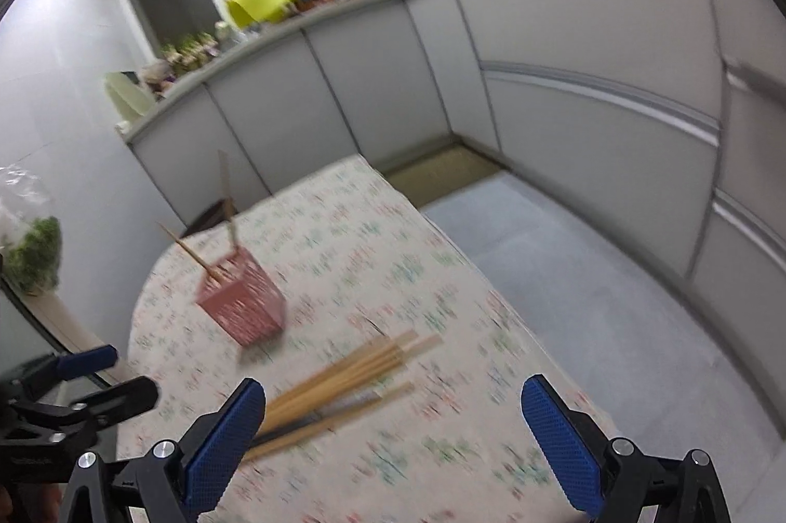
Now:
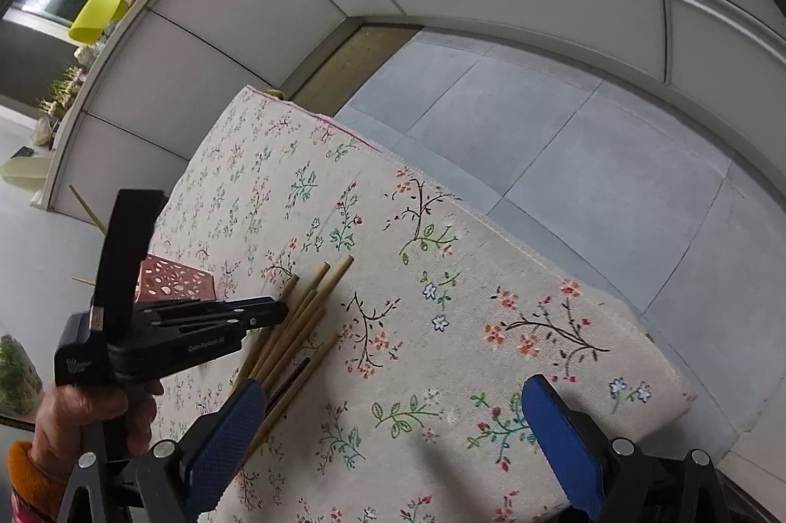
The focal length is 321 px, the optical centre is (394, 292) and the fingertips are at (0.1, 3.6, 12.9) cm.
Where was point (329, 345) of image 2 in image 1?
[398, 389]
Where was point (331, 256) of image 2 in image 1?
[421, 329]
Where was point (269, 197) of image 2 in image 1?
[371, 264]
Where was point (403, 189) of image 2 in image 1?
[492, 306]
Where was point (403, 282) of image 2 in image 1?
[477, 365]
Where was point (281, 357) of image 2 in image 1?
[344, 384]
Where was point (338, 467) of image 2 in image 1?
[375, 481]
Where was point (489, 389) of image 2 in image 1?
[519, 444]
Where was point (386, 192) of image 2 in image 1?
[479, 303]
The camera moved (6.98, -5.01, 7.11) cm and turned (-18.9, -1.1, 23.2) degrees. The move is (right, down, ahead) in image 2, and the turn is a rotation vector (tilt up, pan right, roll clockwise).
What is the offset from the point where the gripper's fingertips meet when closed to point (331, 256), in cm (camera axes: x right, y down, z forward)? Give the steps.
In image 1: (421, 329)
Lens distortion: small
Without the rotation = (421, 329) rotated by (18.9, 1.1, -23.2) degrees = (419, 209)
Disparity in x = 419 − 331 = 88 px
Pixels from centre = 419 − 394 = 25 px
Depth = (focal length × move right − pixels from centre × move ahead) / disparity = (321 × 6.98 − 25 × 7.11) / 88 = (2240.58 − 177.75) / 88 = 2062.83 / 88 = 23.4 cm
Right of the camera = (x − centre x) × depth / focal length = (331 − 394) × 23.4 / 321 = -4.6 cm
Down from the camera = (y − centre y) × depth / focal length = (256 − 292) × 23.4 / 321 = -2.6 cm
Offset = (right, down, depth) − fingertips = (-4.6, -2.6, 23.4) − (0.1, 3.6, 12.9) = (-4.7, -6.2, 10.5) cm
Between the fingers? no
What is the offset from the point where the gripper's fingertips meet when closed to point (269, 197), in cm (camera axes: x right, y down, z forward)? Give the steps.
In image 1: (371, 264)
Lens distortion: too large to triangulate
Estimated depth ≈ 30.5 cm
Right of the camera ≈ -13.0 cm
Down from the camera ≈ -9.8 cm
Offset = (right, down, depth) − fingertips = (-13.0, -9.8, 30.5) − (0.1, 3.6, 12.9) = (-13.1, -13.4, 17.6) cm
Between the fingers? no
